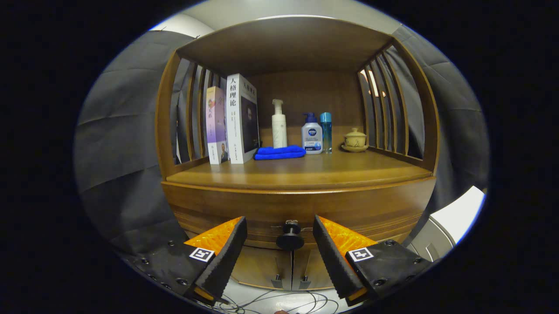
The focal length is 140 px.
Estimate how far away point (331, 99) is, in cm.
46.8
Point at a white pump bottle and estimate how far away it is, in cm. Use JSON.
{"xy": [279, 124], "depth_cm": 41.6}
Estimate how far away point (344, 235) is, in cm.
9.6
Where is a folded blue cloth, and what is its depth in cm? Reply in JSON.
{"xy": [279, 152], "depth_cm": 37.2}
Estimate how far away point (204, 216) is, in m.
0.212
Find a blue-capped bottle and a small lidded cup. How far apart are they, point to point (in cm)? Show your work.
Blue-capped bottle: pixel (312, 134), depth ≈ 39.5 cm
Small lidded cup: pixel (354, 140), depth ≈ 38.8 cm
Offset in the image plane ≈ 13.4 cm
Depth offset = 39.5 - 38.8 = 0.7 cm
Straight-line distance = sqrt(offset in the image plane^2 + depth offset^2) = sqrt(13.4^2 + 0.7^2) = 13.4 cm
